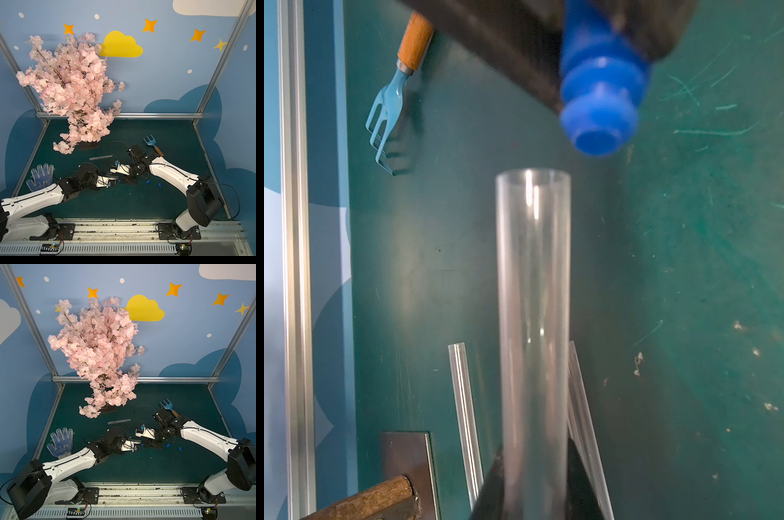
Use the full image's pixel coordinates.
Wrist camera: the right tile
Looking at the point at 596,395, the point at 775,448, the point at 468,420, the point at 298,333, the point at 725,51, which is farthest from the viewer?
the point at 298,333

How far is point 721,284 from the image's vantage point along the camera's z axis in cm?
13.0

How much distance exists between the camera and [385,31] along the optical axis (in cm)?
41.6

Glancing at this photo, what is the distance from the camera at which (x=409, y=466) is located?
32.4 centimetres

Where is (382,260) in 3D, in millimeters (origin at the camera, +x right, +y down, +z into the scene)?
(-189, 3, 398)

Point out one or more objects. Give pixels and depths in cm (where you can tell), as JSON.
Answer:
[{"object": "dark base plate", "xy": [406, 463], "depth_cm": 33.0}, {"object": "clear test tube", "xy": [533, 292]}, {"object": "stopper", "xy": [601, 104]}]

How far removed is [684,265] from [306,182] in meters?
0.51

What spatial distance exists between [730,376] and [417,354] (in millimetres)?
297

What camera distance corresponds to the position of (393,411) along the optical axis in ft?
1.19

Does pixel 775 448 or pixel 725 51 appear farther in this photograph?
pixel 725 51

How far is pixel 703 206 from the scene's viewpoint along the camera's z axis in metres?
0.14

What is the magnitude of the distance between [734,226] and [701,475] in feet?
0.36

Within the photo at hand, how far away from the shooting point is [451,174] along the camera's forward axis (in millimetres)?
290

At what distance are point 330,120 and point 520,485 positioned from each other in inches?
24.20

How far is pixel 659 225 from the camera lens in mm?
150

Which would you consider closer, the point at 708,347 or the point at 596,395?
the point at 708,347

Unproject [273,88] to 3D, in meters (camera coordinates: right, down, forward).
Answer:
(-0.379, -0.242, 0.475)

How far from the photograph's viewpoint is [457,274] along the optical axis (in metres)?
0.28
